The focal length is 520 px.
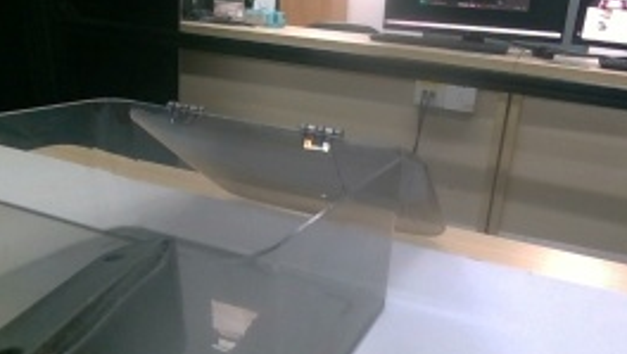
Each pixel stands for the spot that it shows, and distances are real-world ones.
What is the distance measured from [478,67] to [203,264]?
3.294 feet

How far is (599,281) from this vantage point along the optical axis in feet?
1.292

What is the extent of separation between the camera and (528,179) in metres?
1.420

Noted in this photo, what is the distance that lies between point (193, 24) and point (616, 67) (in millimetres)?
1220

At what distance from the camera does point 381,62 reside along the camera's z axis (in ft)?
3.782

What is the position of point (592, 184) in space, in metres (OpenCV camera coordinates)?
(0.773, 0.017, 1.340)

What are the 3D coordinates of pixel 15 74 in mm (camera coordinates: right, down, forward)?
(-767, -261, 1479)

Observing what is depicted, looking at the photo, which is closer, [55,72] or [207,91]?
[55,72]

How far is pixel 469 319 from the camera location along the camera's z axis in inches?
11.98

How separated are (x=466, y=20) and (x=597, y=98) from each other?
81.5 cm

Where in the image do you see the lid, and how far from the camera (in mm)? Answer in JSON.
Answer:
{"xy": [286, 167], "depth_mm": 353}

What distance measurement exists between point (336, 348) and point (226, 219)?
16.6 centimetres

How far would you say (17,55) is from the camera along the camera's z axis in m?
1.475

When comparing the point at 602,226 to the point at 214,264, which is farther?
the point at 602,226

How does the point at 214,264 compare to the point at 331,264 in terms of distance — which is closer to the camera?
the point at 214,264

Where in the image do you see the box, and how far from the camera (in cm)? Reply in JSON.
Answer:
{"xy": [274, 326], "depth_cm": 18.5}

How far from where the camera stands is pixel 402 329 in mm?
295

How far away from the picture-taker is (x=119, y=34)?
1.416 meters

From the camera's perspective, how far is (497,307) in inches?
12.52
